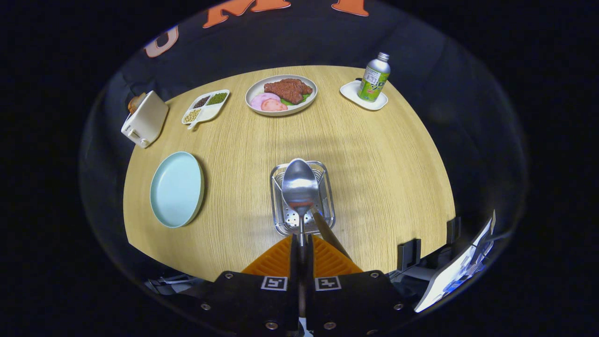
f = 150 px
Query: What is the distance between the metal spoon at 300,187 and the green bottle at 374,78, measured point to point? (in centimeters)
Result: 37.0
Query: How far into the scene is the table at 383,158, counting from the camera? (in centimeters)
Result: 31.0
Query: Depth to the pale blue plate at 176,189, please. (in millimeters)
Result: 287
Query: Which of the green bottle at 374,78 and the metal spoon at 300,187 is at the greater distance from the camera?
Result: green bottle
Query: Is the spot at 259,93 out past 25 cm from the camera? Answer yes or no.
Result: yes
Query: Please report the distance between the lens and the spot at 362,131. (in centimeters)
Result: 33.8
